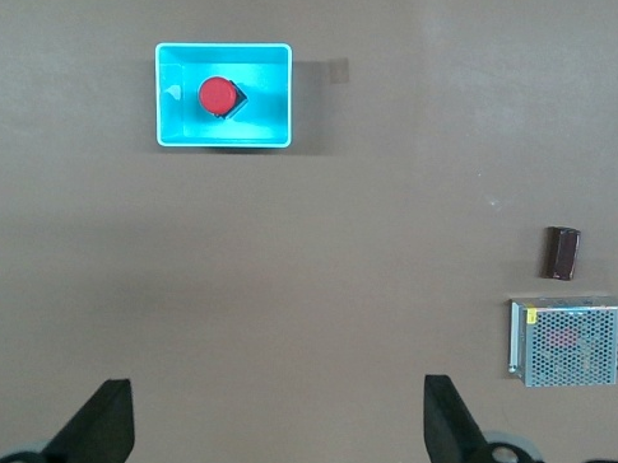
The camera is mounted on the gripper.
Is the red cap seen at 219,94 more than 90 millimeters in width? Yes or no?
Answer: No
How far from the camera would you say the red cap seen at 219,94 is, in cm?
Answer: 51.2 centimeters
